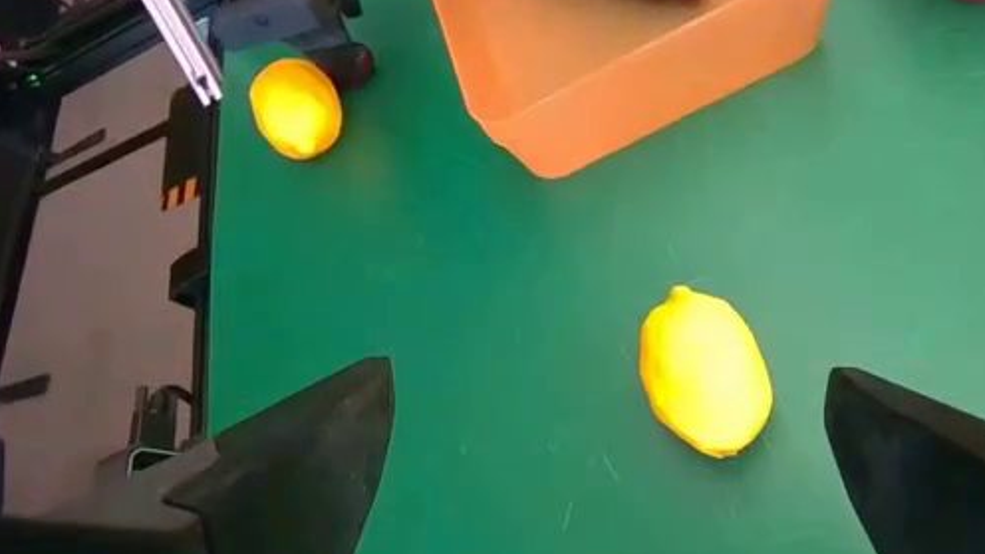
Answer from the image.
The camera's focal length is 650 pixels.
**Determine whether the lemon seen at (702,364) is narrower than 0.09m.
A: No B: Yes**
B

